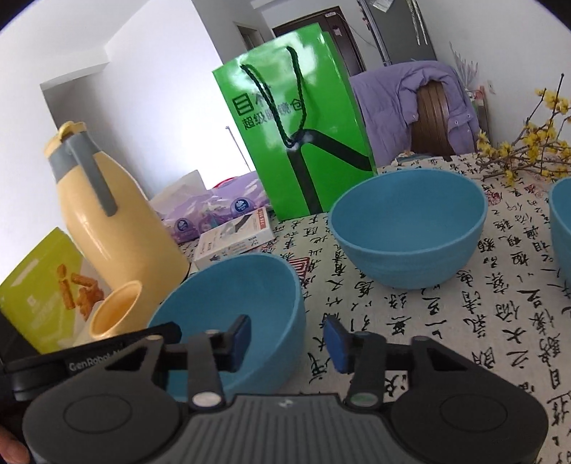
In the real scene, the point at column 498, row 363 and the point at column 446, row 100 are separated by 91 centimetres, point to point.
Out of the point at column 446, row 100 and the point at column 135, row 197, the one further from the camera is the point at column 446, row 100.
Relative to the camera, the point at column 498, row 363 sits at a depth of 13 centimetres.
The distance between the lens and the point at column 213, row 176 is 289 centimetres.
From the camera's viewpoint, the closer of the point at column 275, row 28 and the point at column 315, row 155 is the point at column 315, row 155.
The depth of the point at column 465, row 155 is 39 centimetres.
